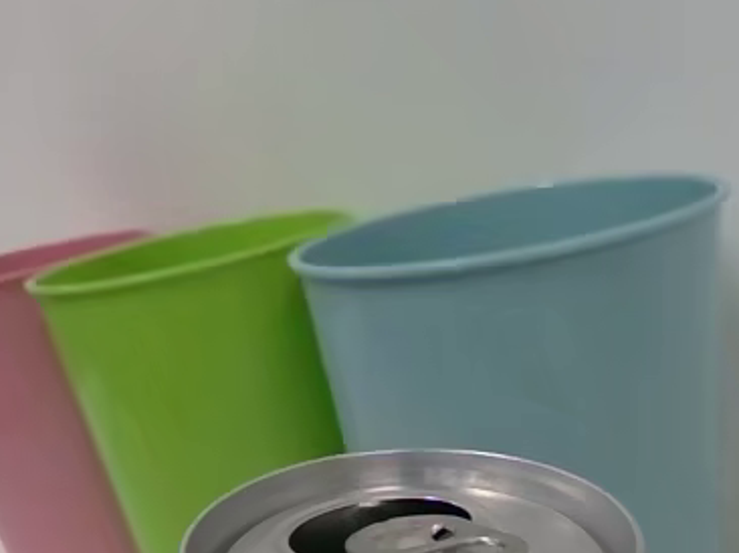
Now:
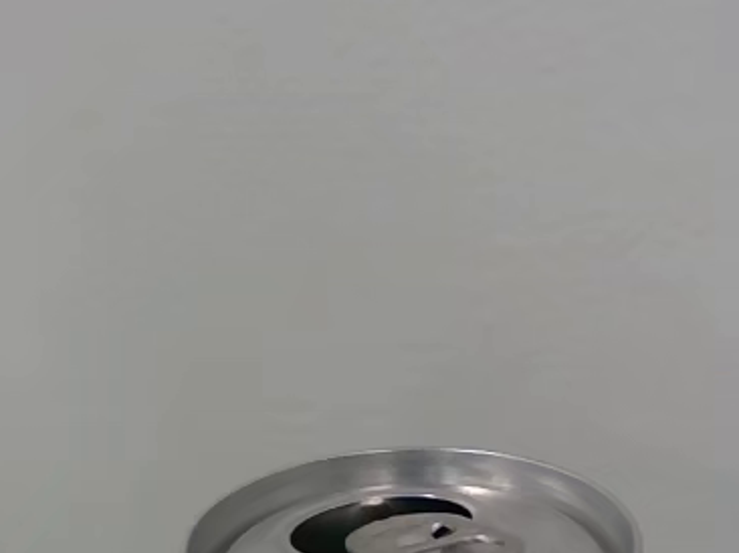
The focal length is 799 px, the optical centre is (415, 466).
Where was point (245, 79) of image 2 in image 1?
out of view
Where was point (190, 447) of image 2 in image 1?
out of view
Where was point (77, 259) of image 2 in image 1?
out of view
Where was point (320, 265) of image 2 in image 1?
out of view
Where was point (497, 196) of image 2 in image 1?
out of view
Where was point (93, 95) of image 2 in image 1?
out of view
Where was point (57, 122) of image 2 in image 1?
out of view
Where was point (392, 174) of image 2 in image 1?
out of view
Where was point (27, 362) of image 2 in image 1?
out of view
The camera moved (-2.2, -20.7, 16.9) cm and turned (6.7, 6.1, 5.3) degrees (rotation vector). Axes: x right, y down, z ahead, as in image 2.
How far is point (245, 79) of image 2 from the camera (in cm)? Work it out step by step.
Match in image 1: out of view, so can't triangulate
Depth by eye ≈ 17.9 cm
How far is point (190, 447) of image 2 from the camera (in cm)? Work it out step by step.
Match in image 1: out of view, so can't triangulate
Depth by eye ≈ 22.9 cm
